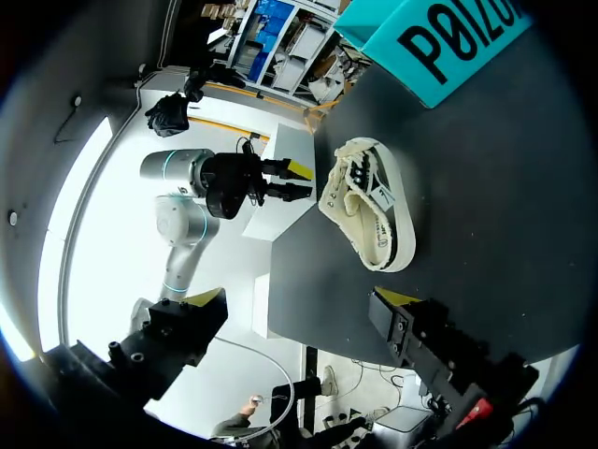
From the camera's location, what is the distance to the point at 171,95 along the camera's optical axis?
109.0 centimetres

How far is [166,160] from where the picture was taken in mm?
304

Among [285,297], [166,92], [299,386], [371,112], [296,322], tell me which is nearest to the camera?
[371,112]

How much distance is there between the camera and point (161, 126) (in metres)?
1.147

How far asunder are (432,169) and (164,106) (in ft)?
5.726

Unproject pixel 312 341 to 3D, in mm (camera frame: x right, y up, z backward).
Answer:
(30, -293, -419)

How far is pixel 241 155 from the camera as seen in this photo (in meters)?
0.298

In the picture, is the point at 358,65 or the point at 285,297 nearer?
the point at 285,297

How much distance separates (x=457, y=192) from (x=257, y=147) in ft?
6.631

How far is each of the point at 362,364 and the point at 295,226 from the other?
1.242 metres

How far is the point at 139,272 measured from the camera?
1181 millimetres

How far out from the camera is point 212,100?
71.39 inches

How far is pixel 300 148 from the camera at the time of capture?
616 millimetres

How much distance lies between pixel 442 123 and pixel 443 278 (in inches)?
8.82

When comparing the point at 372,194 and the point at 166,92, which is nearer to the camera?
the point at 372,194

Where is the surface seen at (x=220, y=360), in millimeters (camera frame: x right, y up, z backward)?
(-666, -1159, -1255)

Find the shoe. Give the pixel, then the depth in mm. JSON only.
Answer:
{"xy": [369, 201], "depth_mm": 230}

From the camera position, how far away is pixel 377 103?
36.6 centimetres
